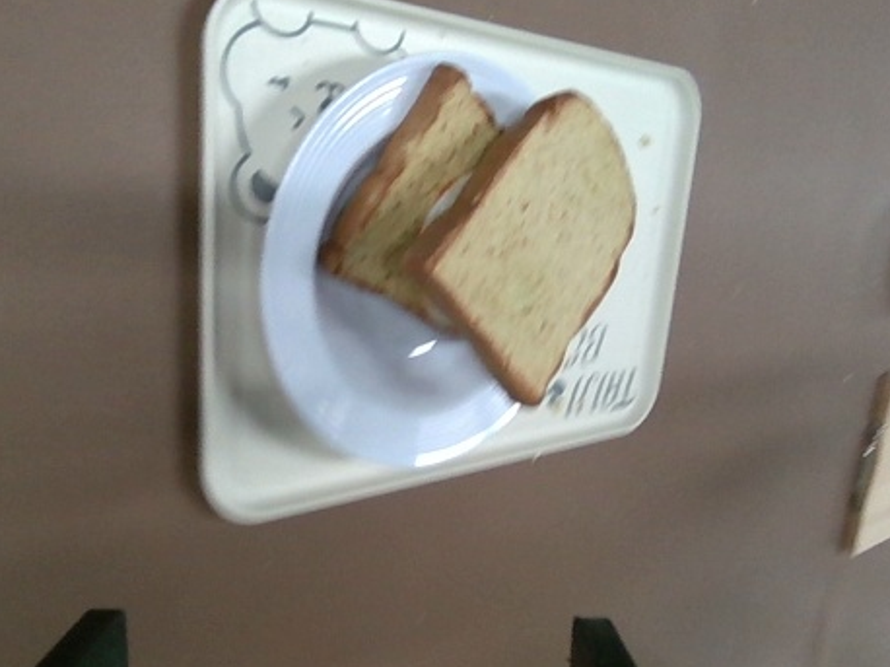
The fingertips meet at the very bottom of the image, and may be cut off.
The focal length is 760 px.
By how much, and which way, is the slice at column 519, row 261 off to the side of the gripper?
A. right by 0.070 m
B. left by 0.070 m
A
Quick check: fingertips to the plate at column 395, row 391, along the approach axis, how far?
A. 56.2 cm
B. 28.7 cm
B
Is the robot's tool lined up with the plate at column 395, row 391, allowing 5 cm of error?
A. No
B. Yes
B
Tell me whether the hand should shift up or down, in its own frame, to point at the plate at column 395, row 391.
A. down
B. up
B
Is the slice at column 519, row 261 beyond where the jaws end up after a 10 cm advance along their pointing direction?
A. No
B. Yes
B
